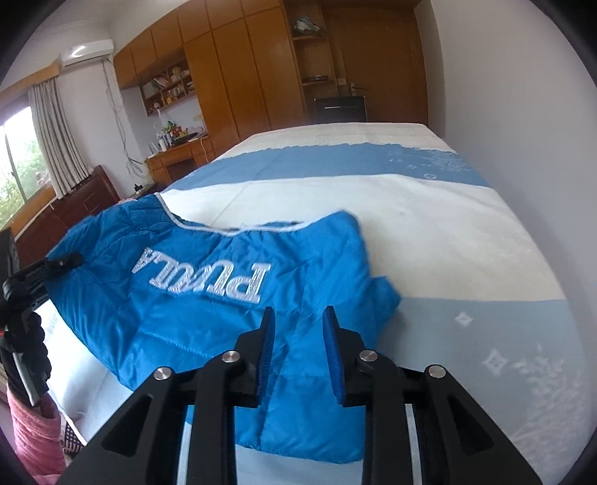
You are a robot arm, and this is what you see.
How much distance separates the camera from point x=338, y=72? Roughly is fine.
Answer: Approx. 6 ft
does point x=295, y=61 sit closer to the lens than point x=420, y=210 does
(yes/no)
Answer: No
Please verify whether the lens is less than 2 ft from point x=299, y=68. (yes/no)
Answer: No
Find the real distance, not the image one, between point x=295, y=61 and point x=420, y=210. Roughly is fine.
Answer: Approx. 7 ft
Range to point x=202, y=165? Roughly is fine.
Answer: Approx. 8 ft
Straight-line distance, point x=338, y=72 to point x=137, y=412? Roughly is fine.
Answer: Approx. 9 ft
